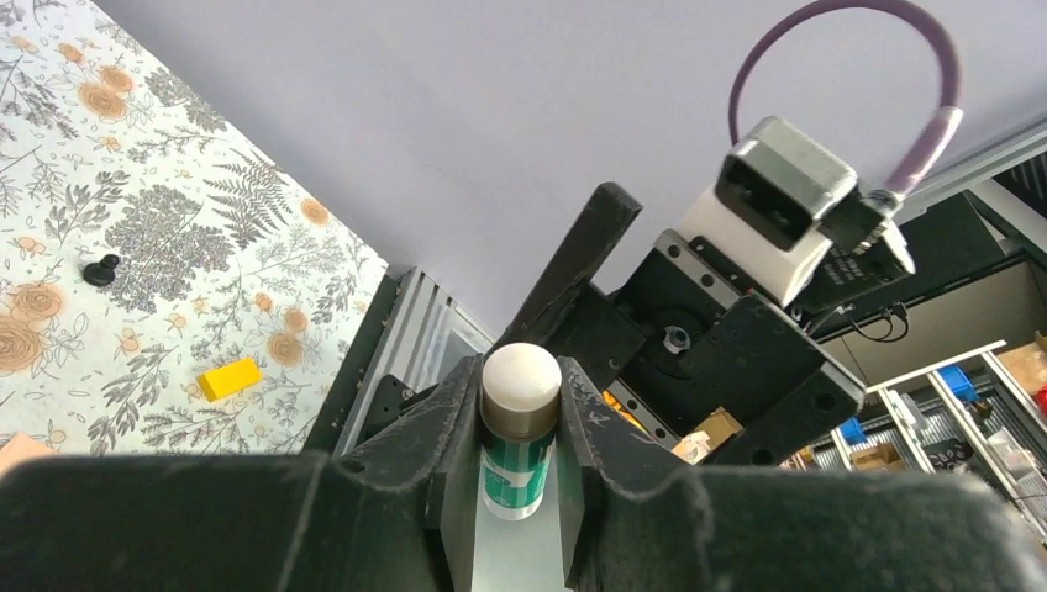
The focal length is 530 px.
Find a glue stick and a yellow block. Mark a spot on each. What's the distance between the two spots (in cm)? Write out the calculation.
Glue stick: at (521, 369), depth ~ 11.8 cm
Yellow block: at (237, 375), depth ~ 49.0 cm
Offset across the image ~ 27.2 cm
Depth offset = 49.0 - 11.8 = 37.2 cm
Total distance = sqrt(offset across the image**2 + depth offset**2) = sqrt(27.2**2 + 37.2**2) = 46.1 cm
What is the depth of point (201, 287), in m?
0.516
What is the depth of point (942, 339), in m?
3.966
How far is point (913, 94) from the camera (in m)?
0.613
